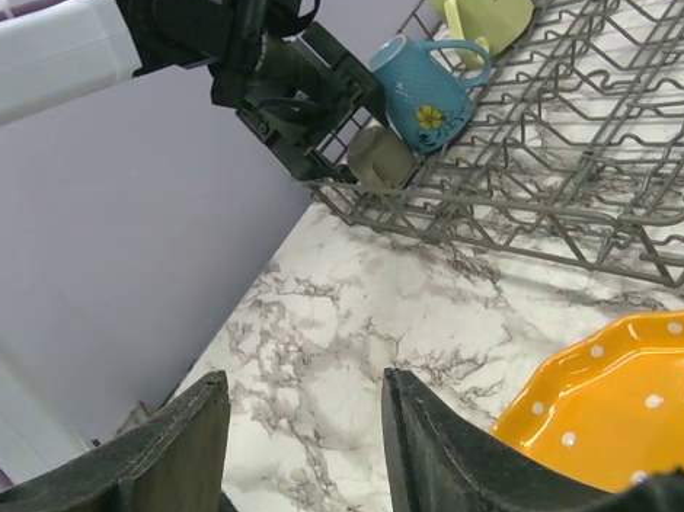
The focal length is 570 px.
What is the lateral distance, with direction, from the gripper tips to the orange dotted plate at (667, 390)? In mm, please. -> I'd say 178 mm right.
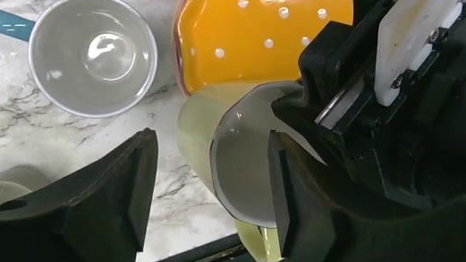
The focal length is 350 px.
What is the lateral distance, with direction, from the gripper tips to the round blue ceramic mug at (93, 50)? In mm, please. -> I'd say 116 mm left.
